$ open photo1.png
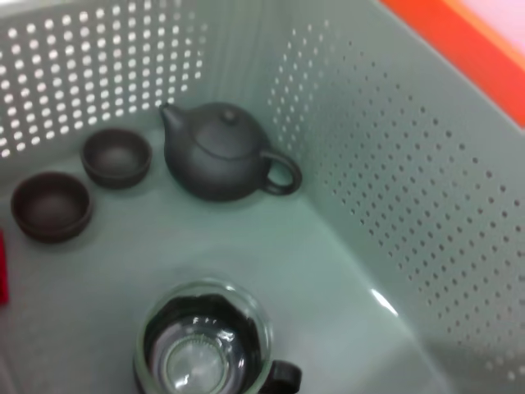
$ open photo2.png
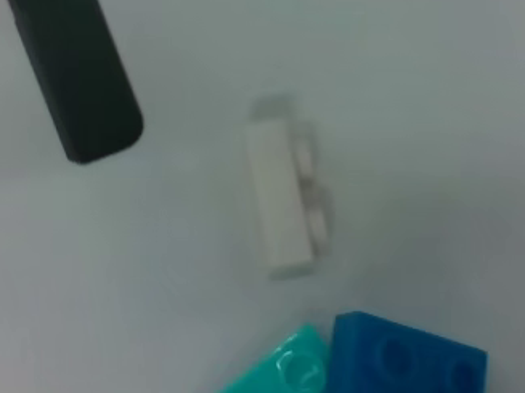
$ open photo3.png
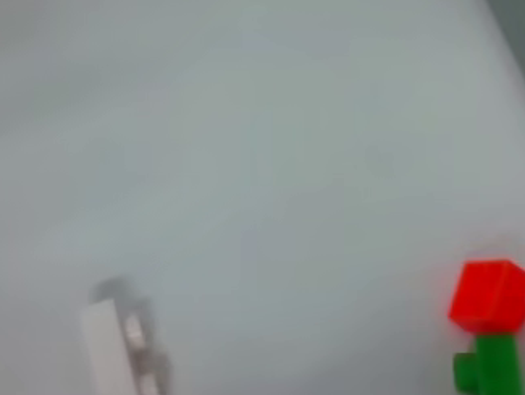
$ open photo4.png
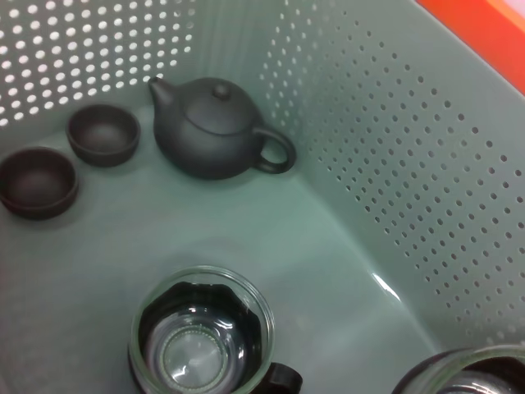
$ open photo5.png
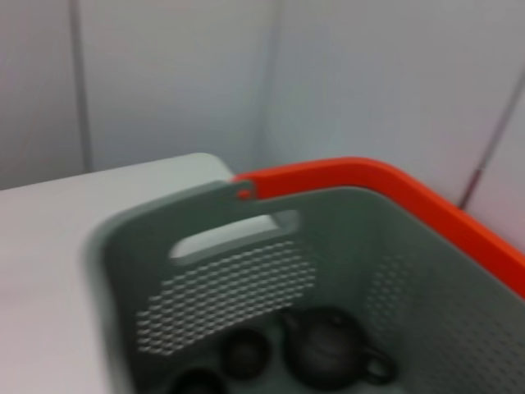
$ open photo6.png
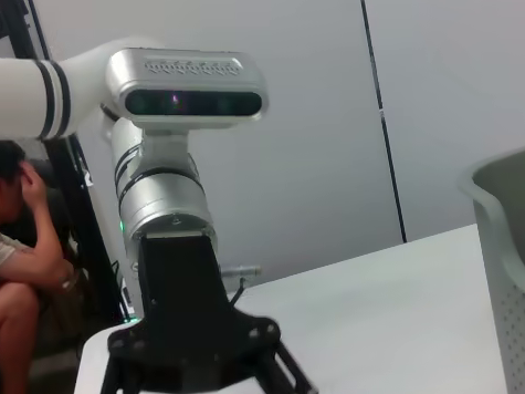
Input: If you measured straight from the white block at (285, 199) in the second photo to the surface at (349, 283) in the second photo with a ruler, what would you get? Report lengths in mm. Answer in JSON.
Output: {"answer_mm": 24}
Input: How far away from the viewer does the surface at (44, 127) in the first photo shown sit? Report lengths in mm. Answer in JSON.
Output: {"answer_mm": 324}
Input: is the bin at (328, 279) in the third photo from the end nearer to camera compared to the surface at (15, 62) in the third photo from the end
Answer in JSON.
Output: {"answer": false}
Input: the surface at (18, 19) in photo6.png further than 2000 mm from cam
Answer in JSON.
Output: {"answer": false}
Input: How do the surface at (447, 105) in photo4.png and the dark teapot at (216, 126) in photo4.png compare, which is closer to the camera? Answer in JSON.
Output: {"answer": "surface at (447, 105) in photo4.png"}
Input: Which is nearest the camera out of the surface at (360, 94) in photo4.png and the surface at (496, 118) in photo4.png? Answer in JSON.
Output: {"answer": "surface at (496, 118) in photo4.png"}
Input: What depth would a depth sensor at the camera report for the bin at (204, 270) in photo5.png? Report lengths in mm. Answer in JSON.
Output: {"answer_mm": 393}
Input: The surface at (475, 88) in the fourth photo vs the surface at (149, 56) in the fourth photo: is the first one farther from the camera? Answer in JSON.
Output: {"answer": false}
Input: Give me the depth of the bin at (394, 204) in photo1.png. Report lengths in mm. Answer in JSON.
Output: {"answer_mm": 328}
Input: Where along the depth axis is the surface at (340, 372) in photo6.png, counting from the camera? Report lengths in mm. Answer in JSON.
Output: {"answer_mm": 587}
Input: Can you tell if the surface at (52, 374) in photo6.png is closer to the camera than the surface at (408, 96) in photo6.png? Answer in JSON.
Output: {"answer": false}
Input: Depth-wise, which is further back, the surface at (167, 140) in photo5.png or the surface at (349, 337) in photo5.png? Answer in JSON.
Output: {"answer": "surface at (167, 140) in photo5.png"}
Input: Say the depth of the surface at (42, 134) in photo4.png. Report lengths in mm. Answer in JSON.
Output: {"answer_mm": 339}
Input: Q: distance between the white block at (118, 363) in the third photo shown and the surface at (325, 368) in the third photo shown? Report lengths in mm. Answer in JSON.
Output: {"answer_mm": 51}
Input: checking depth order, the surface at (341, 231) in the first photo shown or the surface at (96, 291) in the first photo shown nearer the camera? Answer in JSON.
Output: {"answer": "surface at (96, 291) in the first photo shown"}
